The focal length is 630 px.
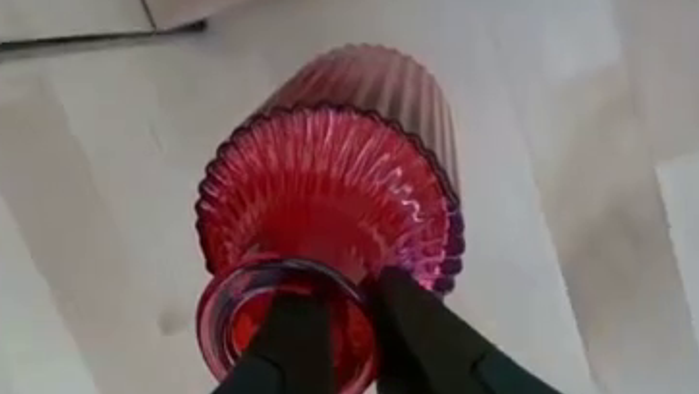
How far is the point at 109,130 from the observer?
0.905ft

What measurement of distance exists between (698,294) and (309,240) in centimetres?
25.1

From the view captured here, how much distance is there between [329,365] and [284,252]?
0.032m

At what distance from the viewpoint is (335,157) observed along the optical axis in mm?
122

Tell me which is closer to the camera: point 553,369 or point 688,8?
point 688,8

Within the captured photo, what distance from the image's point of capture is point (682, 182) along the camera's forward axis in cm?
28.3

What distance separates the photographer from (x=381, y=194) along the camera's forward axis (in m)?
0.122

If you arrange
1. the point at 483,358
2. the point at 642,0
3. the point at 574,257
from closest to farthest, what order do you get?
the point at 483,358 < the point at 642,0 < the point at 574,257

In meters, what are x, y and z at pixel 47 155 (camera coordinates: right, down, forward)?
(-0.141, -0.019, 0.279)

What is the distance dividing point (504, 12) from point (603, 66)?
0.047 m

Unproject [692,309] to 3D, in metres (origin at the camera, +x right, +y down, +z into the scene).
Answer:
(0.152, 0.051, 0.298)

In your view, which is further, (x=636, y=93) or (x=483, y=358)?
(x=636, y=93)

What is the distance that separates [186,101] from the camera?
0.273 m

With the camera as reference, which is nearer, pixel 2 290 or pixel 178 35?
pixel 178 35

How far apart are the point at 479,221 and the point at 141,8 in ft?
0.574

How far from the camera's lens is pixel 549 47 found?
0.881ft

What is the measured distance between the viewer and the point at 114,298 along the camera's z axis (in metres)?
0.297

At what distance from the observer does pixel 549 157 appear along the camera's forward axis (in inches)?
11.04

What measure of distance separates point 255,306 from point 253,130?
4.4cm

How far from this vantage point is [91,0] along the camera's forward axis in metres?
0.261

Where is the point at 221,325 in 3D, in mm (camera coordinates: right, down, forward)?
(-20, 20, 96)

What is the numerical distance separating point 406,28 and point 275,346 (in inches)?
8.34

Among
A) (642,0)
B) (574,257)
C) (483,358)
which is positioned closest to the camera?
(483,358)
